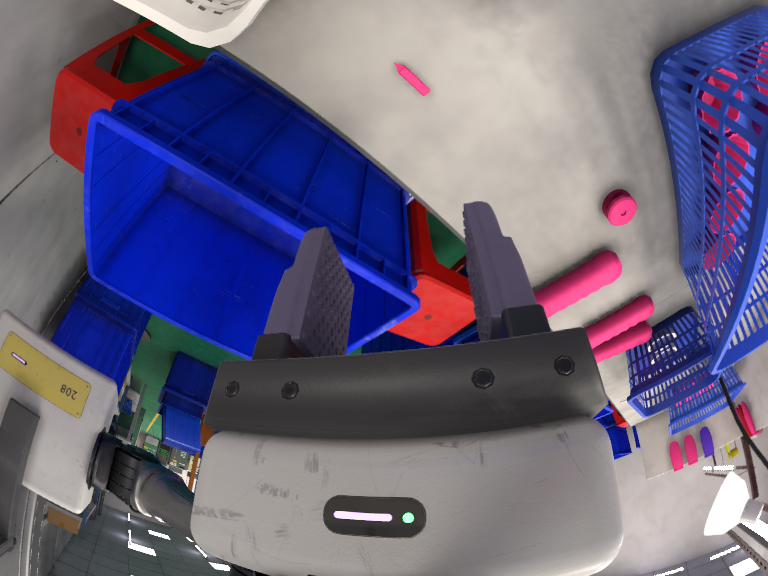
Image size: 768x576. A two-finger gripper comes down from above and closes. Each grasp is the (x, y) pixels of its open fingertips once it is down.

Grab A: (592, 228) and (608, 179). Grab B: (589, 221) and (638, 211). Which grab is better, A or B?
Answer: B

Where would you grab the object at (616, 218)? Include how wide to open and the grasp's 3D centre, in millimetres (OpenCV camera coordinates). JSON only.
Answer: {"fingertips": [[597, 221], [635, 187]], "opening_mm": 61, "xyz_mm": [256, -92, 272]}

